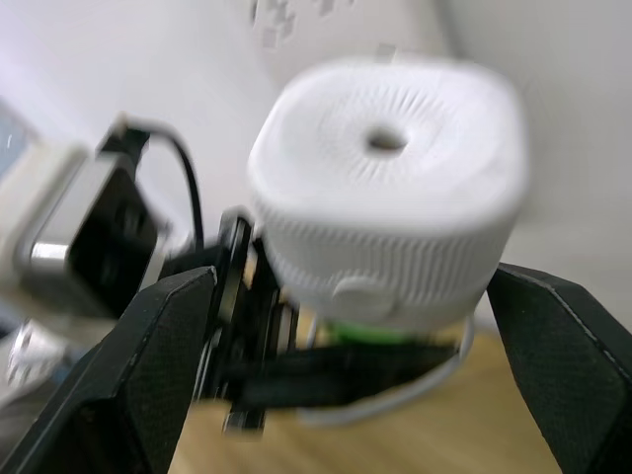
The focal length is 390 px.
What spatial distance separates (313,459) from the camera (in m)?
0.352

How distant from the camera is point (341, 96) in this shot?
3.61 inches

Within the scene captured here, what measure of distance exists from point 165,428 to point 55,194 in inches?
2.81

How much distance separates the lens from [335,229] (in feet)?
0.237

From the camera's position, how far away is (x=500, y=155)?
0.073 metres

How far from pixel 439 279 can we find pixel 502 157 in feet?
0.086

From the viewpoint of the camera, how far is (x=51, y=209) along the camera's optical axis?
0.330 ft

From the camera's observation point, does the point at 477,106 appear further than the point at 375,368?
No

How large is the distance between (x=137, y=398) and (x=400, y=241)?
0.169 feet

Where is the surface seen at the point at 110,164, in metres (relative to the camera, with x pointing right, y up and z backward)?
(-0.062, 0.022, -0.114)

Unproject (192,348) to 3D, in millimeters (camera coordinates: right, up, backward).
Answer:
(-27, -24, -83)

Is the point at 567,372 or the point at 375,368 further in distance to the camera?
the point at 375,368

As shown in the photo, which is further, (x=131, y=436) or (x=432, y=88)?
(x=432, y=88)

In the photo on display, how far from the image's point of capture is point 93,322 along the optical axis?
0.382 feet

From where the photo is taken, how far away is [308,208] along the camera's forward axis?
73 millimetres

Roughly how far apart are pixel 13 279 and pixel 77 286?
1.5 centimetres

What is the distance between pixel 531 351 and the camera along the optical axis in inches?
3.14

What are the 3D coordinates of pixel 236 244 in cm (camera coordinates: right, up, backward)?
(-3.2, -0.3, -15.6)

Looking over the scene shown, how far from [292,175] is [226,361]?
8.8 centimetres

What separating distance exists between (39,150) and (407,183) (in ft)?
0.344

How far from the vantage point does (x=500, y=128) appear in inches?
3.06
